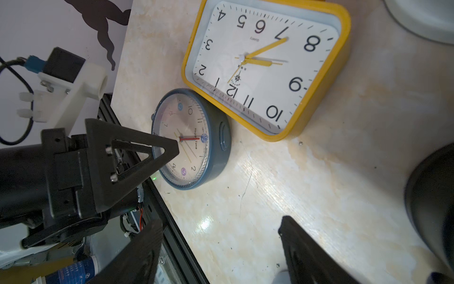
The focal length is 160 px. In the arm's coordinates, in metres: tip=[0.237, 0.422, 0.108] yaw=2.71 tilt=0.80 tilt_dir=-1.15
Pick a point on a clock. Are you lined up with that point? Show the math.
Clock: at (188, 120)
Going straight down, the gripper lands at: (276, 190)
Offset right in the picture ~ -0.100 m
Offset up in the picture ~ 0.073 m
Picture right, in the arm's axes = (cos(yaw), sin(yaw)) = (cos(2.71), sin(2.71)) = (-0.908, 0.418)
Picture up, in the arm's axes = (-sin(yaw), cos(yaw)) = (-0.418, -0.908)
Move = offset right * picture right + offset up * picture up = -0.100 * (-0.908, 0.418) + 0.073 * (-0.418, -0.908) = (0.060, -0.108) m
New position = tip + move = (0.237, 0.422) + (0.060, -0.108) = (0.297, 0.314) m
Distance to move = sqrt(0.060**2 + (-0.108)**2) = 0.124 m
Lined up (within 0.02 m)? 0.124 >= 0.02, so no
